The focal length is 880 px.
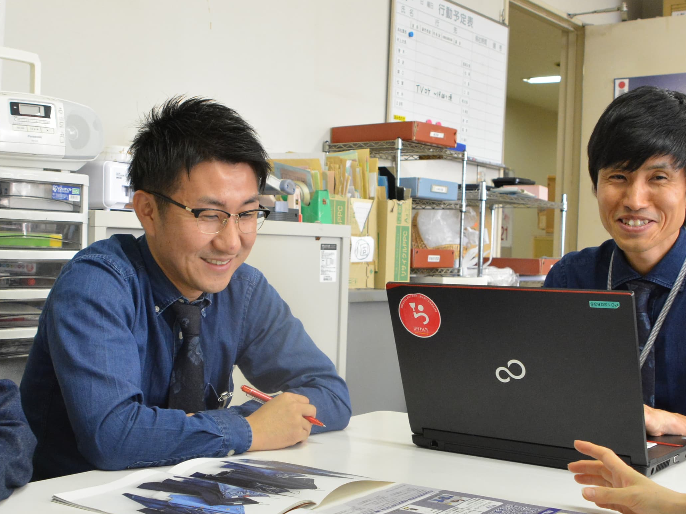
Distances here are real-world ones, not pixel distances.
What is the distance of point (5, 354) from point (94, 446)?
90cm

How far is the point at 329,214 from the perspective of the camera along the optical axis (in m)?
2.89

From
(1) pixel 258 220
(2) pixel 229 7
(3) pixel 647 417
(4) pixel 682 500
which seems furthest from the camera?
(2) pixel 229 7

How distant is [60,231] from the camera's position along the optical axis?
2100mm

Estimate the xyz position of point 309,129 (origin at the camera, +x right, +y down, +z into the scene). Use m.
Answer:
(-0.13, -0.51, 3.53)

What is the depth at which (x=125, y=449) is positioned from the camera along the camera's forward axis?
125 centimetres

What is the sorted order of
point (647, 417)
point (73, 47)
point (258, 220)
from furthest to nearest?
point (73, 47) > point (258, 220) > point (647, 417)

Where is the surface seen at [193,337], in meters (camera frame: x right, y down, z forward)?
(-0.27, 0.15, 1.60)

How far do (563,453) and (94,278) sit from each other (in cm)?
80

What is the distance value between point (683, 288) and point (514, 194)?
8.16 feet

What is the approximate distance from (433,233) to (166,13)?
5.10ft

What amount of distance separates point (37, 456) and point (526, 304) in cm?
93

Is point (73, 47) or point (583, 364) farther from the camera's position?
point (73, 47)

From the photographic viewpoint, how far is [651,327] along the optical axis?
5.80 ft

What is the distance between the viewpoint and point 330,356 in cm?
269

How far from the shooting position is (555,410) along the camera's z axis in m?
1.28

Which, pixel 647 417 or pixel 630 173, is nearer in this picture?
pixel 647 417

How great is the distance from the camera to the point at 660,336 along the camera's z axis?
1749mm

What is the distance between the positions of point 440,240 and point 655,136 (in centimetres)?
214

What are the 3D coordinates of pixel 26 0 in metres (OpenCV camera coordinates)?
(-0.89, -0.72, 2.49)

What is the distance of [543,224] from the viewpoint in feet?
22.3

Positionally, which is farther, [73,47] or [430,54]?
[430,54]

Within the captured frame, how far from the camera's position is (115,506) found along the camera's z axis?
104 centimetres
